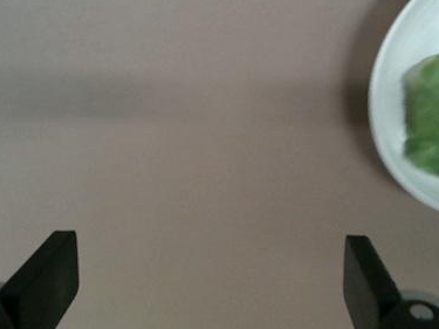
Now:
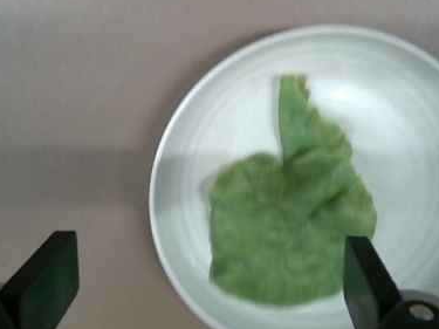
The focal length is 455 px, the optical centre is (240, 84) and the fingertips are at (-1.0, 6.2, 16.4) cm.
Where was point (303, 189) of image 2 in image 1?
out of view
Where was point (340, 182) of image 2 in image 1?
out of view
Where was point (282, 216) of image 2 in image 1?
out of view
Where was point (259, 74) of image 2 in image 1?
out of view
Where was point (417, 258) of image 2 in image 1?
out of view
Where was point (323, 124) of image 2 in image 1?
out of view
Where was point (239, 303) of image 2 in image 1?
[426, 175]
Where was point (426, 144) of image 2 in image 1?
out of view
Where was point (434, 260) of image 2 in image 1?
out of view
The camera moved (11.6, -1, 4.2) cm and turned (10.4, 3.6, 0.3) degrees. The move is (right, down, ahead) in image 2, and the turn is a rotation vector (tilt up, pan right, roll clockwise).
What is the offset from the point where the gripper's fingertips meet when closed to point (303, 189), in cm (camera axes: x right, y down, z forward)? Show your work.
Match in image 1: out of view, so can't triangulate
Estimated depth ≈ 25.8 cm
Right of the camera = (x − centre x) × depth / focal length = (303 − 240) × 25.8 / 455 = 3.6 cm
Down from the camera = (y − centre y) × depth / focal length = (189 − 84) × 25.8 / 455 = 6.0 cm
Offset = (right, down, depth) − fingertips = (3.6, 6.0, 25.8) − (-1.0, 6.2, 16.4) = (4.6, -0.2, 9.4) cm
Between the fingers? no
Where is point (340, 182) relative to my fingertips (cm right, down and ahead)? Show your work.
Match in image 1: out of view, so can't triangulate
Estimated depth ≈ 25.5 cm
Right of the camera = (x − centre x) × depth / focal length = (340 − 240) × 25.5 / 455 = 5.6 cm
Down from the camera = (y − centre y) × depth / focal length = (182 − 84) × 25.5 / 455 = 5.5 cm
Offset = (right, down, depth) − fingertips = (5.6, 5.5, 25.5) − (-1.0, 6.2, 16.4) = (6.6, -0.7, 9.1) cm
Between the fingers? no
